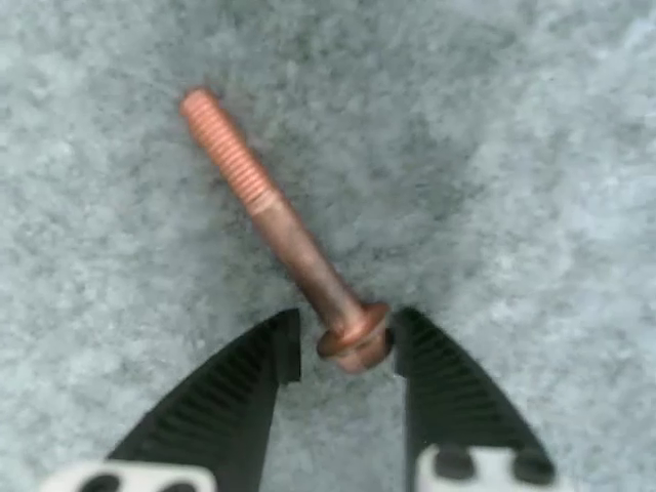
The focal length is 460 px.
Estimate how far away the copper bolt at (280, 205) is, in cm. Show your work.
Physical size ≈ 6.9 cm
Edge pixels: (226, 112), (374, 365)
Size in pixels = sqrt((374 - 226)^2 + (365 - 112)^2) = 293 px
Depth = focal length * physical size / size in pixels = 460 * 6.9 / 293 = 10.8 cm
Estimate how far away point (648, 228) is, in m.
0.12
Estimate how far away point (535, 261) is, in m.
0.12
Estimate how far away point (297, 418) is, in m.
0.13
